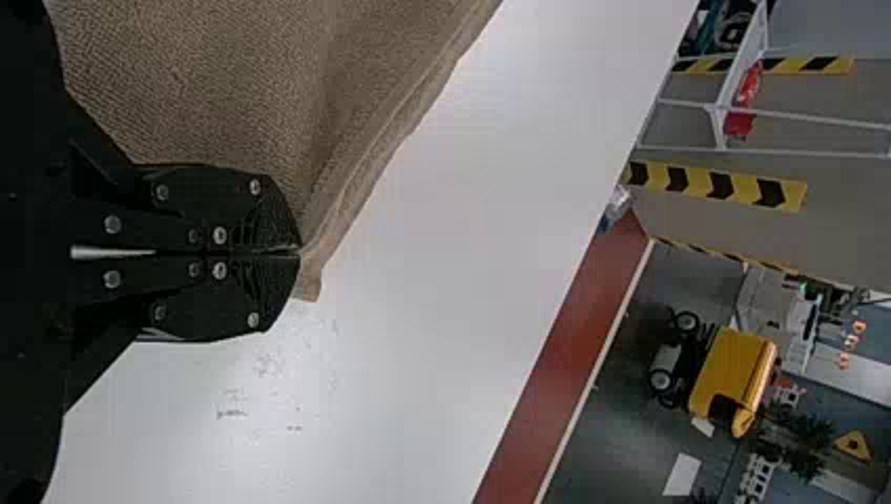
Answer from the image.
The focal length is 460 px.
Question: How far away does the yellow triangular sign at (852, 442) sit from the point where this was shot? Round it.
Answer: Approx. 297 centimetres.

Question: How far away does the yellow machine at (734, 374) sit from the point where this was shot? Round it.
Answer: Approx. 338 centimetres.

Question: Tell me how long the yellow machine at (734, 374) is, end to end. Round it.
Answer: Approx. 69 centimetres.

